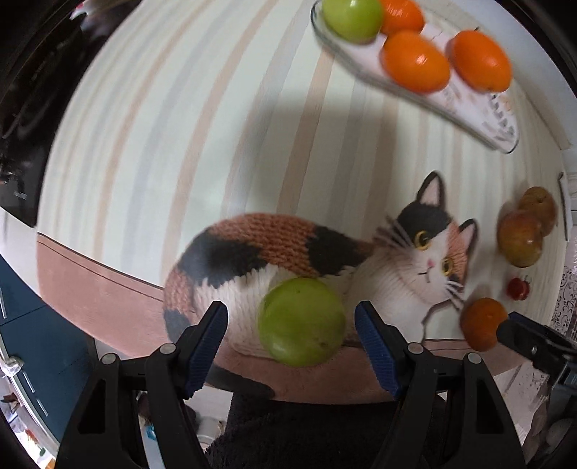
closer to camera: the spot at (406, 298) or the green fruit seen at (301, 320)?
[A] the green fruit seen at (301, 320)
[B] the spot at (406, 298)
[A]

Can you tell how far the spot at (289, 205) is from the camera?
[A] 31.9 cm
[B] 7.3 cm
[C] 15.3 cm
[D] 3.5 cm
[C]

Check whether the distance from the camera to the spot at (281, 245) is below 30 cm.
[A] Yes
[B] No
[A]

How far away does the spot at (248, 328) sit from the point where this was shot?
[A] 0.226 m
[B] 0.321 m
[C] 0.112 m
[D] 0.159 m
[D]

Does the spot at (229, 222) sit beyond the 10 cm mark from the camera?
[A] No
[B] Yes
[B]

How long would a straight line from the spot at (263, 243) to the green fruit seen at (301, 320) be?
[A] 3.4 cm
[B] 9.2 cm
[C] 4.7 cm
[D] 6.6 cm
[D]

